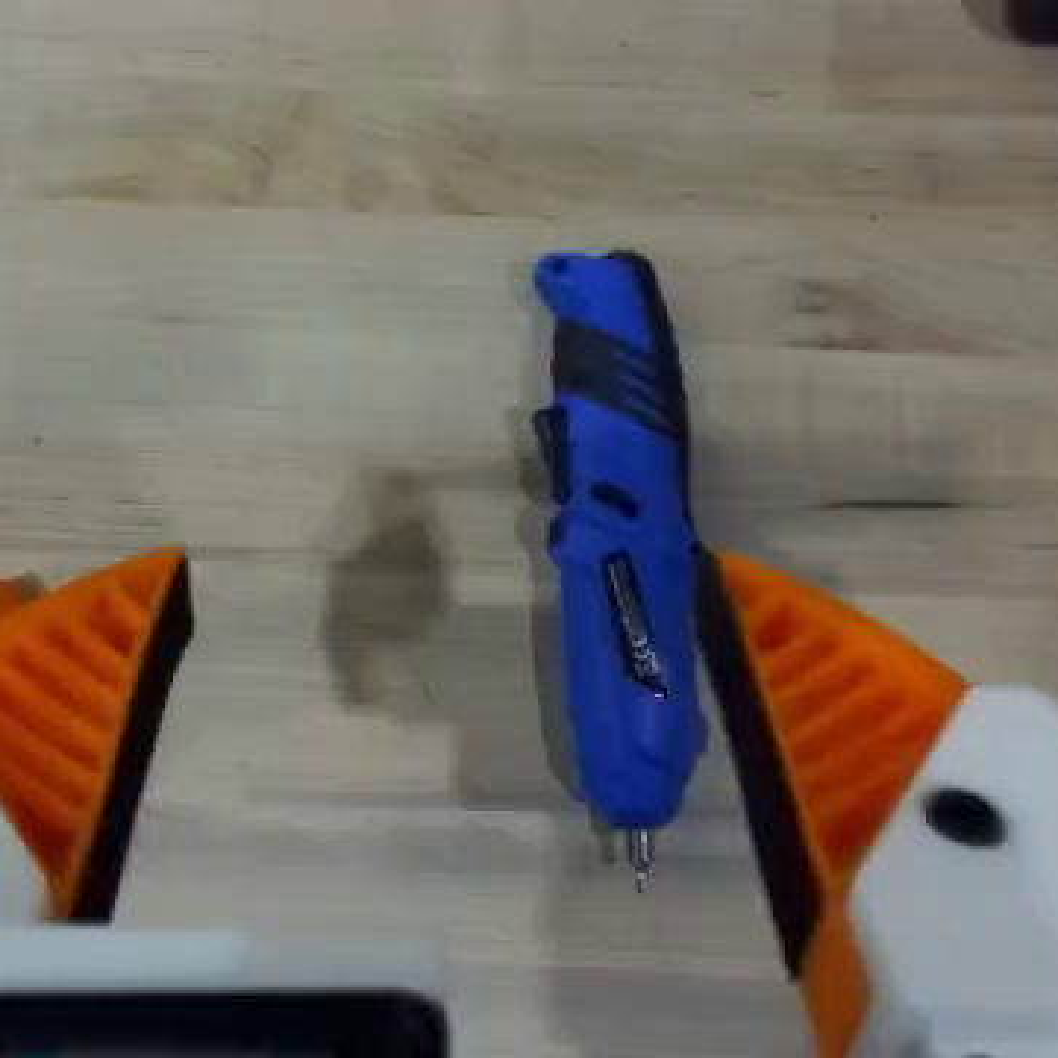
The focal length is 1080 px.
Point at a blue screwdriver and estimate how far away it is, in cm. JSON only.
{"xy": [612, 424], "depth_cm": 38.1}
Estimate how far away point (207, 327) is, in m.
0.419
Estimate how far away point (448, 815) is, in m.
0.415
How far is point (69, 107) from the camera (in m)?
0.421
